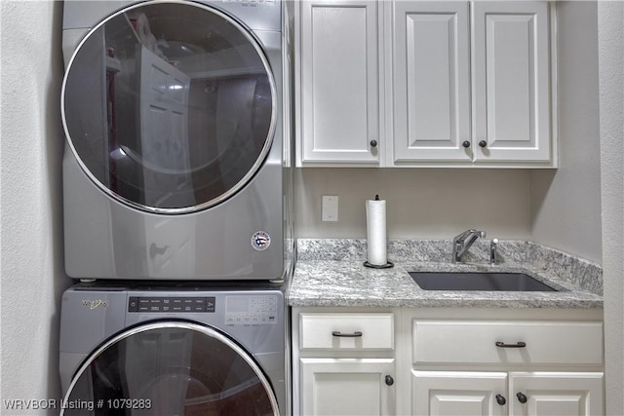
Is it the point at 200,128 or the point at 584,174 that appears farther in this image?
the point at 584,174

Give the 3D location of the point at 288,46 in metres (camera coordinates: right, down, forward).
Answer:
(-0.10, -0.67, 1.43)

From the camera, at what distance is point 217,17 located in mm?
1090

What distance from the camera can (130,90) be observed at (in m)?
1.08

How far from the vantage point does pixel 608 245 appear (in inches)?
40.8

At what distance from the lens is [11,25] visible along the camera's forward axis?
40.3 inches

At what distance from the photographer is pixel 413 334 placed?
1212 millimetres

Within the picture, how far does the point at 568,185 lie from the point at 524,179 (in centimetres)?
33

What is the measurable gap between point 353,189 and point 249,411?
3.68ft

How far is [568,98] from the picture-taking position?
1446mm

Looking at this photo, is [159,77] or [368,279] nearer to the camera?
[159,77]

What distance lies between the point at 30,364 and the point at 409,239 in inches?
62.3

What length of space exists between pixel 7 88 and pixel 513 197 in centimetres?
210

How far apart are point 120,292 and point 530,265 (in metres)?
1.79

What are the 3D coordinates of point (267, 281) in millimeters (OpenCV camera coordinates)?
(-148, 243, 1156)

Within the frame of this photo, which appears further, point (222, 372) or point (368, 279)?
point (368, 279)

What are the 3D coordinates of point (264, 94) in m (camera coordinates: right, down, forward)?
(-0.15, -0.35, 1.09)

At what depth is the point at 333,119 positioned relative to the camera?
60.1 inches

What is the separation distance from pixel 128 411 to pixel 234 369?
35cm

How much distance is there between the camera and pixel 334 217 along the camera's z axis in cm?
181

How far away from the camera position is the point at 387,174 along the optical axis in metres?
1.81
